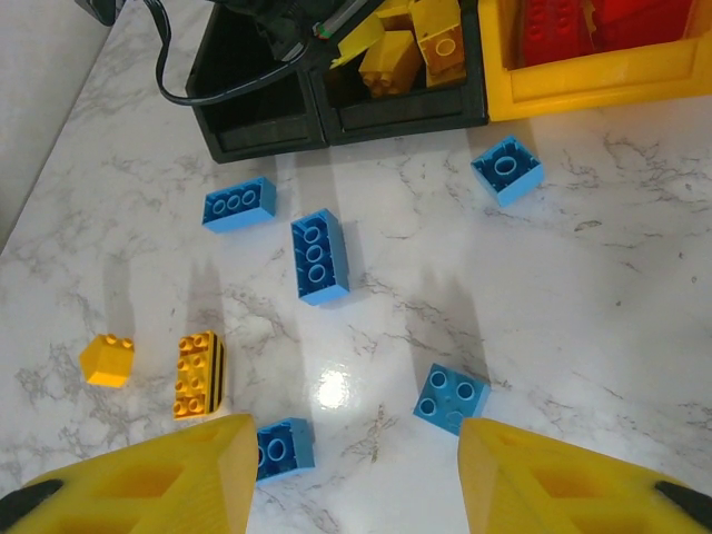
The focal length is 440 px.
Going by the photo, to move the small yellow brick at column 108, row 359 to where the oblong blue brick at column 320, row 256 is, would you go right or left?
right
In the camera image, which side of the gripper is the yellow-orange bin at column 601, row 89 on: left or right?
right
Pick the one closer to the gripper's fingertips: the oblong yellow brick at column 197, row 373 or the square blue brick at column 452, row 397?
the square blue brick
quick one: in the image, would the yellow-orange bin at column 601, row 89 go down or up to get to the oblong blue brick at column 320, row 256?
down
